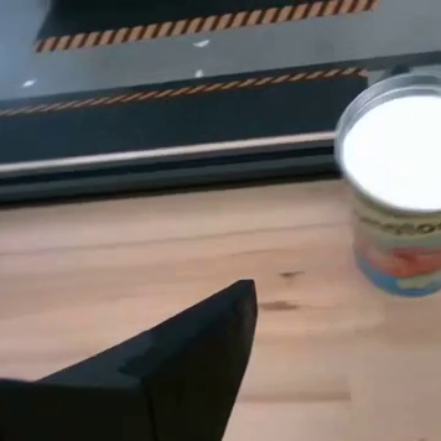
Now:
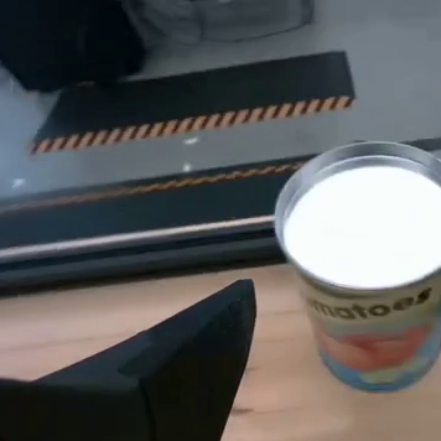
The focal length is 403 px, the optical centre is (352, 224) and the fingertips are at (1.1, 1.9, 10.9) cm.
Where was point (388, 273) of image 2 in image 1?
[436, 196]
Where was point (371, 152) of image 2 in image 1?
[422, 83]
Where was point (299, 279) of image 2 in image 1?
[355, 198]
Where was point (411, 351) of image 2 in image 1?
out of view
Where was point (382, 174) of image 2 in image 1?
[432, 104]
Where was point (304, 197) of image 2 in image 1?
[360, 125]
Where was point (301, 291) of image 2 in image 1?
[354, 209]
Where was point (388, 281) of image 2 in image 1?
[436, 205]
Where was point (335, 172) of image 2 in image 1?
[387, 100]
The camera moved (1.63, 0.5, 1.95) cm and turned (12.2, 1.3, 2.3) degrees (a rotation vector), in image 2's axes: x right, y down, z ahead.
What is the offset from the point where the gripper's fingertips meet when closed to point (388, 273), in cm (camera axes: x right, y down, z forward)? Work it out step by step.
Match in image 1: (436, 196)
Lens distortion: small
With the camera's turn undone = (436, 196) rotated by (-12.2, -1.3, -2.3) degrees = (428, 279)
Shift in x = 428 - 388 = 40 px
Pixels from centre = 428 - 352 = 76 px
Depth = (focal length * move right - pixels from centre * move ahead) / shift = (403 * 1.63 - 76 * 1.95) / 40 = (656.89 - 148.2) / 40 = 508.69 / 40 = 12.7 cm
Right of the camera = (x - centre x) * depth / focal length = (388 - 352) * 12.7 / 403 = 1.1 cm
Down from the camera = (y - centre y) * depth / focal length = (273 - 224) * 12.7 / 403 = 1.5 cm
Offset = (right, down, depth) - fingertips = (1.1, 1.5, 12.7) - (1.1, 1.9, 10.9) = (0.0, -0.4, 1.8) cm
If I closed now, would that point be between the fingertips? no
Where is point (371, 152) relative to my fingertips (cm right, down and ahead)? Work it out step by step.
Match in image 1: (422, 83)
Lens distortion: small
With the camera's turn undone = (422, 83) rotated by (-12.2, -1.3, -2.3) degrees = (406, 172)
Shift in x = 406 - 371 = 35 px
Pixels from centre = 406 - 352 = 54 px
Depth = (focal length * move right - pixels from centre * move ahead) / shift = (403 * 1.63 - 54 * 1.95) / 35 = (656.89 - 105.3) / 35 = 551.59 / 35 = 15.8 cm
Right of the camera = (x - centre x) * depth / focal length = (371 - 352) * 15.8 / 403 = 0.7 cm
Down from the camera = (y - centre y) * depth / focal length = (152 - 224) * 15.8 / 403 = -2.8 cm
Offset = (right, down, depth) - fingertips = (0.7, -2.8, 15.8) - (1.1, 1.9, 10.9) = (-0.4, -4.7, 4.9) cm
If I closed now, would that point be between the fingertips? no
